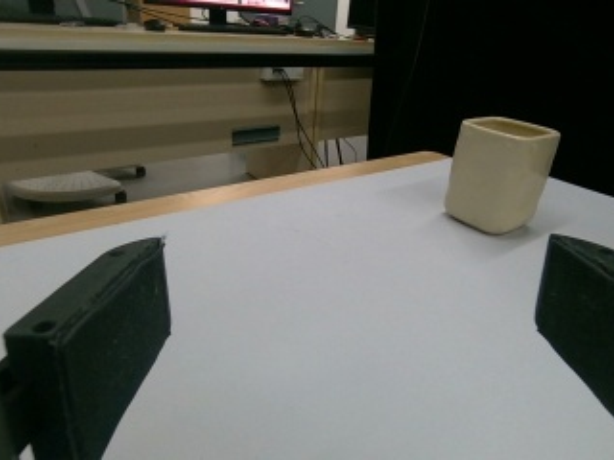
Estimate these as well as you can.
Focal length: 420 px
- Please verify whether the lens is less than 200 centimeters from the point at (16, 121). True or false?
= true
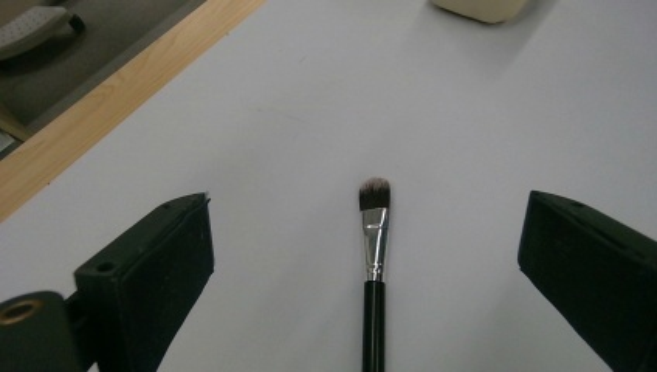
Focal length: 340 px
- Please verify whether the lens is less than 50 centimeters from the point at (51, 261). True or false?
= true
